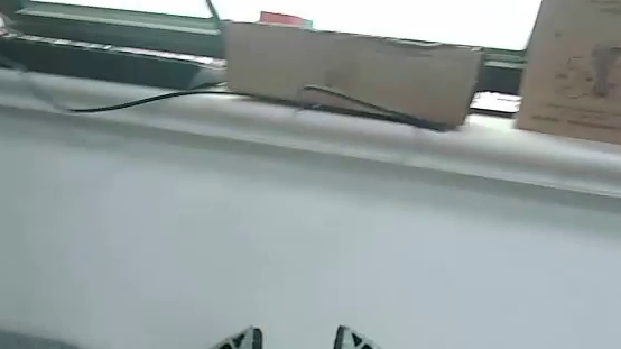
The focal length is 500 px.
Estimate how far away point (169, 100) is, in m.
0.382
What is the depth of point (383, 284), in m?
0.431
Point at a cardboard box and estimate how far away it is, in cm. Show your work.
Position in the image: (416, 80)
Edges: (226, 59), (475, 88)
Size in the image = sqrt((475 - 226)^2 + (88 - 59)^2) = 251 px
True size: about 17.5 cm
Distance from the camera = focal length * true size / size in the image = 500 * 17.5 / 251 = 34.9 cm
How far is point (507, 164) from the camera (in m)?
0.345
